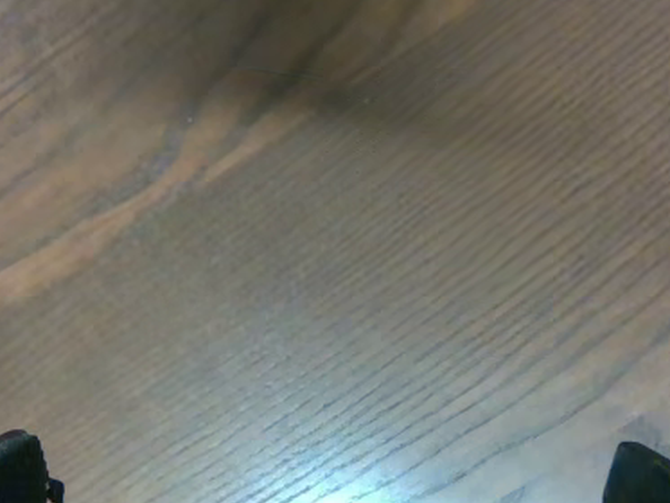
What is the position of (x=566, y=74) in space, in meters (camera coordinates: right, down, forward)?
(0.094, -0.071, 0.240)

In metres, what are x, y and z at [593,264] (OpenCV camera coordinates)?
(0.105, 0.006, 0.241)

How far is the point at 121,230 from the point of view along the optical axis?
25.1 cm

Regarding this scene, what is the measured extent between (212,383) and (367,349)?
2.70 inches

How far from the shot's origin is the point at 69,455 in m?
0.253

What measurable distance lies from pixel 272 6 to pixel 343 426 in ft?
0.590

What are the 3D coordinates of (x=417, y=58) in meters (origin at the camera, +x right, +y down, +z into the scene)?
(0.034, -0.079, 0.244)

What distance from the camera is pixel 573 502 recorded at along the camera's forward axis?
242 mm

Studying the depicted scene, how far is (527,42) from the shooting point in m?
0.241

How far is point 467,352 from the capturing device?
0.244 m

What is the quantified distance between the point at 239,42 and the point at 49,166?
9.9 cm

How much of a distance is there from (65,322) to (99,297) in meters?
0.020

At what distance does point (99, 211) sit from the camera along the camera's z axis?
0.251m

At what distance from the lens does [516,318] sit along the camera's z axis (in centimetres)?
24.2

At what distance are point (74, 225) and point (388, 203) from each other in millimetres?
137

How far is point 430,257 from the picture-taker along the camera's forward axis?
244 mm

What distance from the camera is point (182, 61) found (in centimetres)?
24.9

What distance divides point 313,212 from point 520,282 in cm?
9.0
